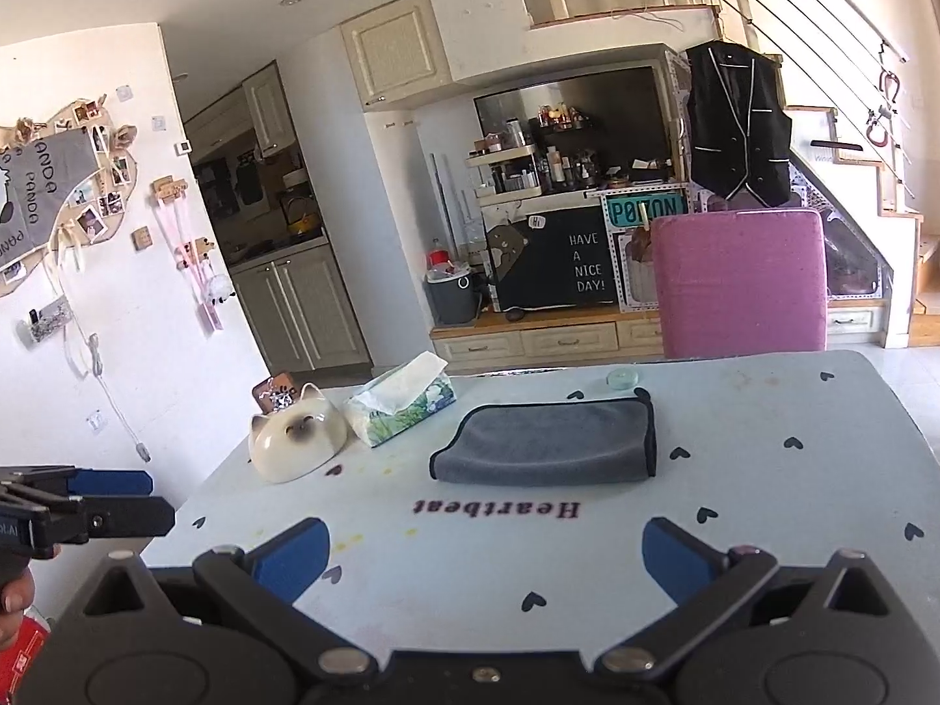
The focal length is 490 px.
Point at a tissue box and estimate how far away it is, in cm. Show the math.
Position in the image: (416, 389)
Edge pixels: (350, 426), (444, 373)
Span in pixels = √((444 - 350)² + (426 - 373)²) = 108 px
True span ≈ 18.0 cm
Depth = focal length · true span / span in pixels = 490 · 18.0 / 108 = 81.7 cm
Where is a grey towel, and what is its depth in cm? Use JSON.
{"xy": [600, 442], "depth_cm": 63.2}
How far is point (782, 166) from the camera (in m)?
1.559
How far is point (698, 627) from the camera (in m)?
0.062
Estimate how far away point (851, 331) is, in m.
1.903
